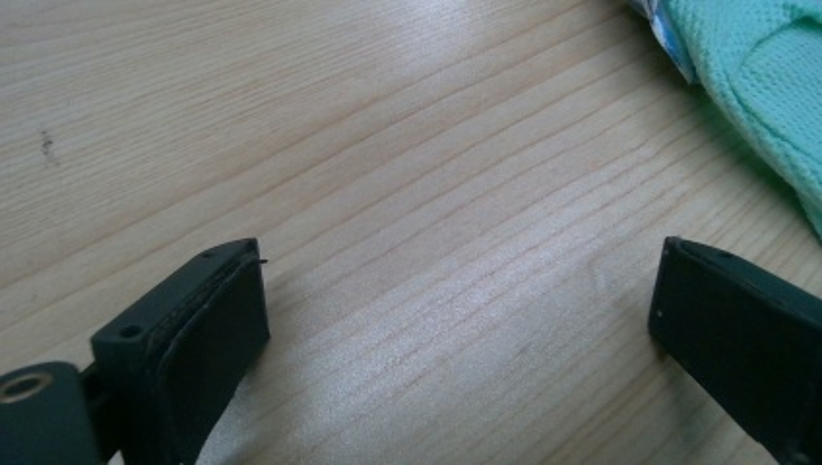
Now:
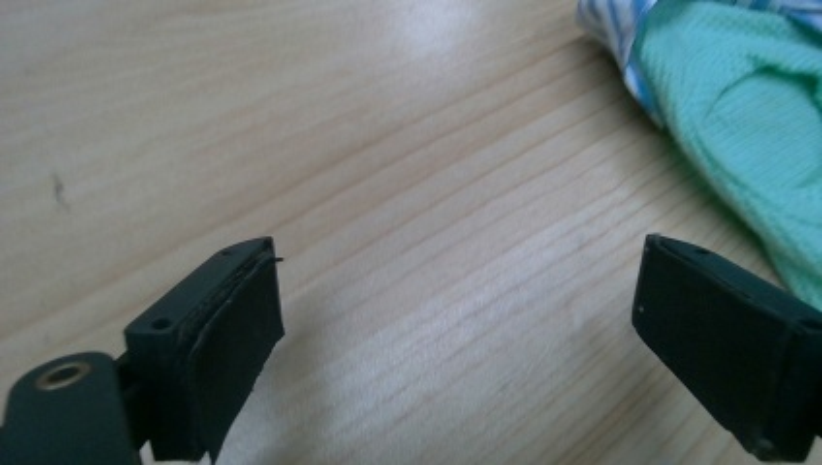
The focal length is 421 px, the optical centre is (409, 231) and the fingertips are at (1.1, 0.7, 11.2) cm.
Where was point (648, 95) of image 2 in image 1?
[677, 46]
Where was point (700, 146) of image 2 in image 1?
[735, 96]
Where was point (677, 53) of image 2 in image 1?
[710, 1]
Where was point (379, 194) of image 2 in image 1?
[387, 151]
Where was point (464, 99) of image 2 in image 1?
[478, 54]
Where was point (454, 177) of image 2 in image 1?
[468, 133]
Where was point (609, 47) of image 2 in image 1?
[632, 1]
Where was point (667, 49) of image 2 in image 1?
out of view
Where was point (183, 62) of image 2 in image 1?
[179, 16]
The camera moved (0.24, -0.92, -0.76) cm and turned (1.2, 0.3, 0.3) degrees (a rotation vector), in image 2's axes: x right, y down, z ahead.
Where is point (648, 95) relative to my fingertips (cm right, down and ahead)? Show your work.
Match in image 1: (677, 46)
Lens distortion: small
With the camera's turn undone = (677, 46) rotated by (-1.2, -0.3, -0.3) degrees = (671, 56)
Shift in y = 56 - 95 = -39 px
Pixels from centre = 56 - 231 = -175 px
Depth = (focal length × move down - pixels from centre × move ahead) / shift = (421 × (-0.92) - (-175) × (-0.76)) / (-39) = (-387.32 - 133) / (-39) = -520.32 / (-39) = 13.3 cm
Right of the camera = (x - centre x) × depth / focal length = (648 - 409) × 13.3 / 421 = 7.6 cm
Down from the camera = (y - centre y) × depth / focal length = (95 - 231) × 13.3 / 421 = -4.3 cm
Offset = (right, down, depth) - fingertips = (7.6, -4.3, 13.3) - (1.1, 0.7, 11.2) = (6.5, -5.0, 2.1) cm
Between the fingers? no
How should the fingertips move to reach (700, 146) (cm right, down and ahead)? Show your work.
Match in image 1: (735, 96)
Lens distortion: small
With the camera's turn undone = (735, 96) rotated by (-1.2, -0.3, -0.3) degrees = (729, 105)
Shift in y = 105 - 146 = -41 px
Pixels from centre = 105 - 231 = -126 px
Depth = (focal length × move down - pixels from centre × move ahead) / shift = (421 × (-0.92) - (-126) × (-0.76)) / (-41) = (-387.32 - 95.76) / (-41) = -483.08 / (-41) = 11.8 cm
Right of the camera = (x - centre x) × depth / focal length = (700 - 409) × 11.8 / 421 = 8.2 cm
Down from the camera = (y - centre y) × depth / focal length = (146 - 231) × 11.8 / 421 = -2.4 cm
Offset = (right, down, depth) - fingertips = (8.2, -2.4, 11.8) - (1.1, 0.7, 11.2) = (7.1, -3.1, 0.6) cm
Between the fingers? no
